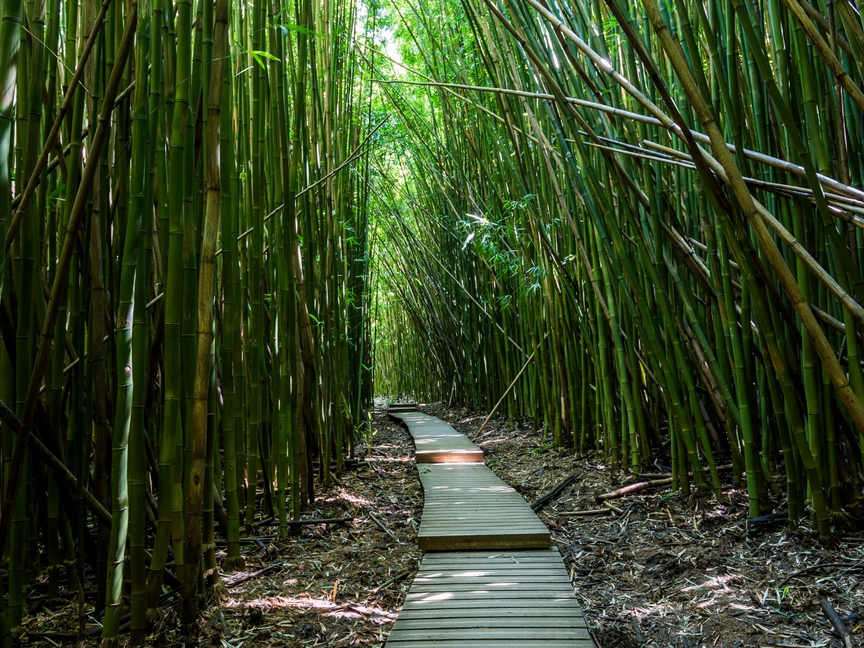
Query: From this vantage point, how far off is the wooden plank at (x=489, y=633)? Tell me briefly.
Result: Estimated at 3.92m.
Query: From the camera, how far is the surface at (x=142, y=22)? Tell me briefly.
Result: Depth: 3.69m.
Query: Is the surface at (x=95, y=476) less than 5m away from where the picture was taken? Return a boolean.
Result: true
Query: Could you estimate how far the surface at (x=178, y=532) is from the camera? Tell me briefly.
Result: Approximately 3.79m.
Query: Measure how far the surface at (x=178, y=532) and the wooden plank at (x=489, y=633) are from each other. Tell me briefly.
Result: approx 1.48m
